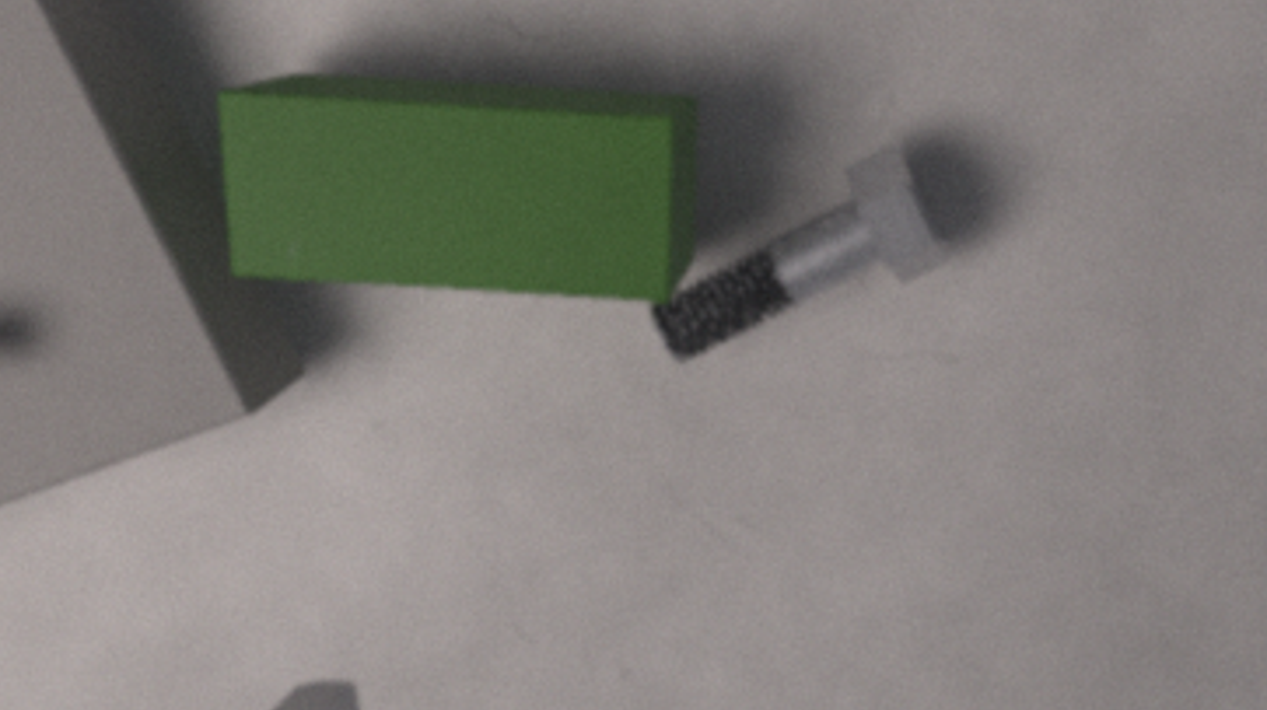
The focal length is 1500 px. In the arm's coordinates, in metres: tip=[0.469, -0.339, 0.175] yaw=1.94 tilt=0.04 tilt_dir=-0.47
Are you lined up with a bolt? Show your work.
Bolt: pixel (813, 260)
Spot straight below the gripper: (939, 282)
Offset right in the picture ~ -0.021 m
Offset up in the picture ~ 0.008 m
Picture right, in the arm's axes = (cos(yaw), sin(yaw)) = (cos(1.94), sin(1.94)) = (-0.361, 0.933)
Picture up, in the arm's axes = (-sin(yaw), cos(yaw)) = (-0.933, -0.361)
Move = offset right * picture right + offset up * picture up = -0.021 * (-0.361, 0.933) + 0.008 * (-0.933, -0.361) = (0.000, -0.022) m
Goal = tip + move = (0.469, -0.339) + (0.000, -0.022) = (0.469, -0.361) m
Distance to move = sqrt(0.000**2 + (-0.022)**2) = 0.022 m
Lined up (within 0.02 m)? 0.022 >= 0.02, so no
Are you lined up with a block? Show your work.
Block: pixel (460, 187)
Spot straight below the gripper: (939, 282)
Offset right in the picture ~ -0.073 m
Offset up in the picture ~ 0.024 m
Picture right, in the arm's axes = (cos(yaw), sin(yaw)) = (cos(1.94), sin(1.94)) = (-0.361, 0.933)
Picture up, in the arm's axes = (-sin(yaw), cos(yaw)) = (-0.933, -0.361)
Move = offset right * picture right + offset up * picture up = -0.073 * (-0.361, 0.933) + 0.024 * (-0.933, -0.361) = (0.004, -0.077) m
Goal = tip + move = (0.469, -0.339) + (0.004, -0.077) = (0.473, -0.416) m
Distance to move = sqrt(0.004**2 + (-0.077)**2) = 0.077 m
Lined up (within 0.02 m)? 0.077 >= 0.02, so no
